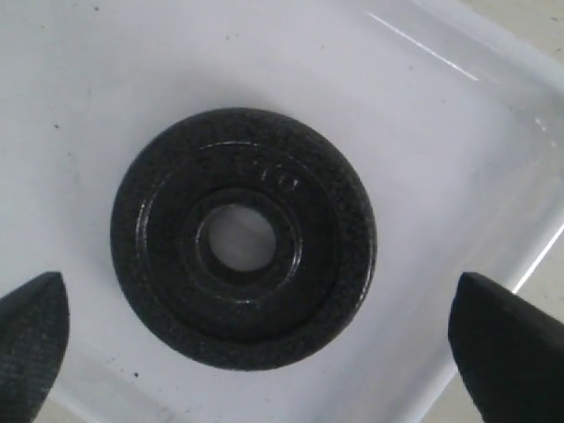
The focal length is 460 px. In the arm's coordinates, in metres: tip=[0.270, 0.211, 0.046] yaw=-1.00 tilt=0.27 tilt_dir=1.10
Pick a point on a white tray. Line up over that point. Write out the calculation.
White tray: at (83, 82)
Going straight down, the gripper lands at: (277, 260)
Error right in the picture ≈ -0.078 m
Error up in the picture ≈ 0.061 m
Picture right, in the arm's axes = (cos(yaw), sin(yaw)) = (cos(-1.00), sin(-1.00)) = (0.540, -0.841)
Picture up, in the arm's axes = (-sin(yaw), cos(yaw)) = (0.841, 0.540)
Move = error right · picture right + error up · picture up = -0.078 · (0.540, -0.841) + 0.061 · (0.841, 0.540) = (0.009, 0.099) m
Goal = tip + move = (0.270, 0.211) + (0.009, 0.099) = (0.279, 0.310) m
Distance to move = √(0.009² + 0.099²) = 0.099 m
Lined up already (within 0.02 m)? 0.099 ≥ 0.02, so no
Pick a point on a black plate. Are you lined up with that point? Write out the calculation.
Black plate: at (241, 239)
Going straight down, the gripper lands at: (277, 260)
Error right in the picture ≈ -0.014 m
Error up in the picture ≈ 0.003 m
Picture right, in the arm's axes = (cos(yaw), sin(yaw)) = (cos(-1.00), sin(-1.00)) = (0.540, -0.841)
Picture up, in the arm's axes = (-sin(yaw), cos(yaw)) = (0.841, 0.540)
Move = error right · picture right + error up · picture up = -0.014 · (0.540, -0.841) + 0.003 · (0.841, 0.540) = (-0.005, 0.013) m
Goal = tip + move = (0.270, 0.211) + (-0.005, 0.013) = (0.265, 0.224) m
Distance to move = √((-0.005)² + 0.013²) = 0.014 m
Lined up (within 0.02 m)? 0.014 < 0.02, so yes
